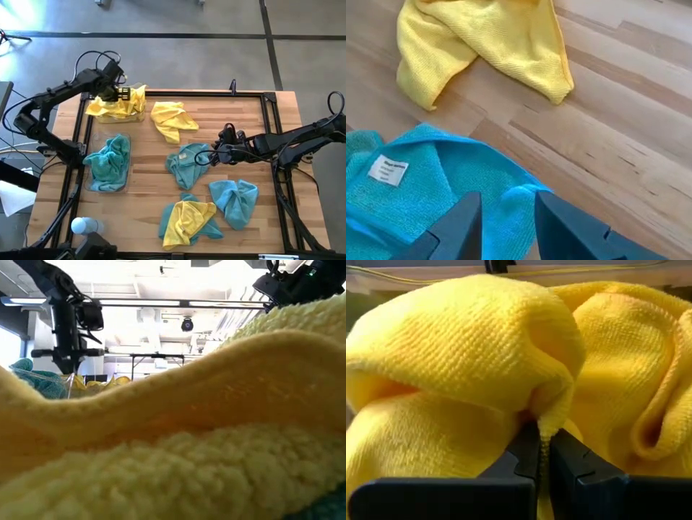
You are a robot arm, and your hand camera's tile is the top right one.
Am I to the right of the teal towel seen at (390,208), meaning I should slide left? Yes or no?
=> Yes
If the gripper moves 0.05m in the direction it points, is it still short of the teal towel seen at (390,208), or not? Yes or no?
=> Yes
